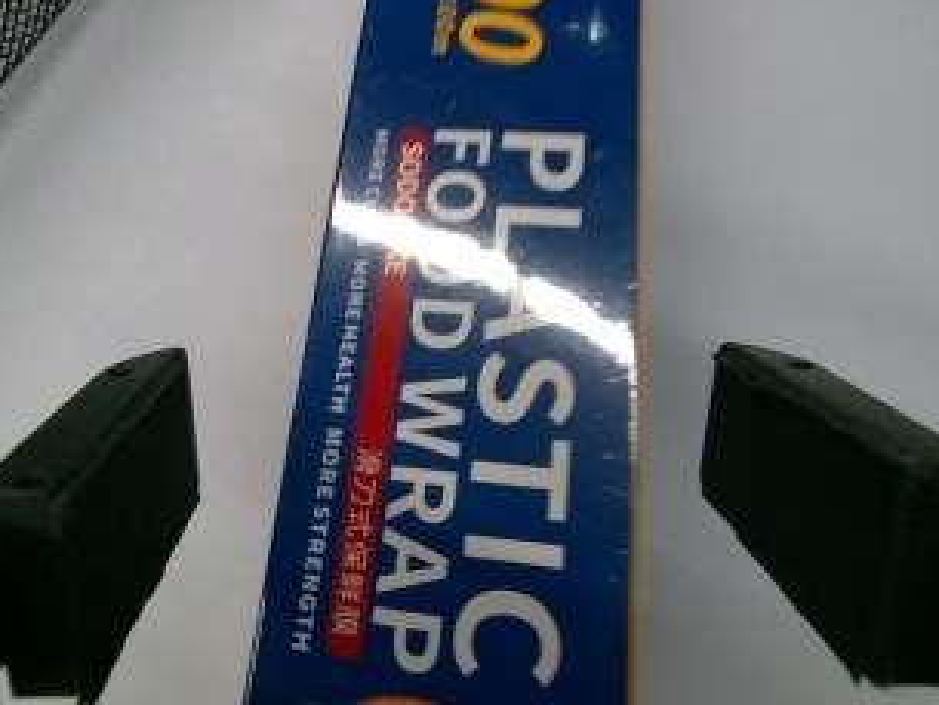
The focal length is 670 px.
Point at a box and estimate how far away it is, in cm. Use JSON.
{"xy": [444, 589], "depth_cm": 9.3}
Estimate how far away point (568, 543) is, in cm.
9.3
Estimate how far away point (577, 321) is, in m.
0.103
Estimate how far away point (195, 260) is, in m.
0.177
